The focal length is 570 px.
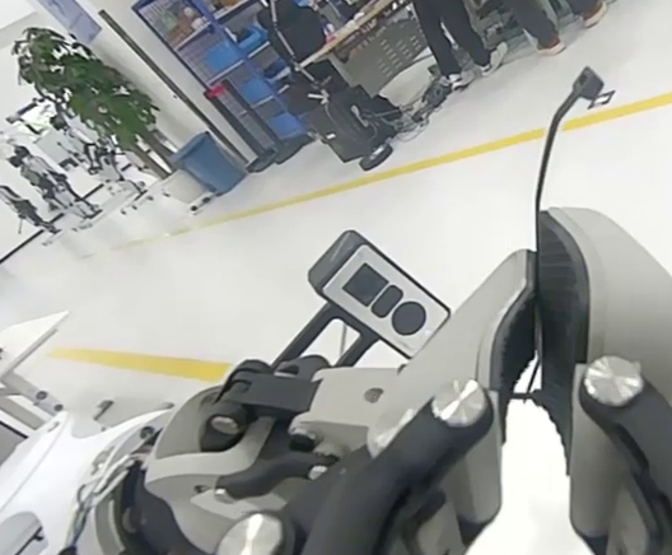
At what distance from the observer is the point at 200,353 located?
3.169 metres

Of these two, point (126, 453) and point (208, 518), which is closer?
point (208, 518)

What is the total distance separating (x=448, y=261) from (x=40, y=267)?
17.286ft

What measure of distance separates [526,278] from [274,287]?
10.242 ft

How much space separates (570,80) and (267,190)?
280.9 centimetres

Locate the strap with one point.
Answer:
[547, 158]

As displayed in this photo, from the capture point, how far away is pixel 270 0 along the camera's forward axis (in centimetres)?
468.7

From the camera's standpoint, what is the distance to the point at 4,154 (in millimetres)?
6610

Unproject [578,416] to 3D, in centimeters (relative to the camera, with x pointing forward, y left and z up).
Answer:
(8.1, -3.6, -2.2)

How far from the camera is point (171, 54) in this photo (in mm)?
5048

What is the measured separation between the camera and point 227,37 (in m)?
4.861

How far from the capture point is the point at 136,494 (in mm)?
258

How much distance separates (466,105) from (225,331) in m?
1.896

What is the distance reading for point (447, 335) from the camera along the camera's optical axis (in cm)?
10.1

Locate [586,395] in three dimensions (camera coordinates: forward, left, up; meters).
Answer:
(0.079, -0.037, -0.018)

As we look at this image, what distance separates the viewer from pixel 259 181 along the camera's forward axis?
17.334ft

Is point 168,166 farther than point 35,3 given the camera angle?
Yes

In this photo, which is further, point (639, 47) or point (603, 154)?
point (639, 47)
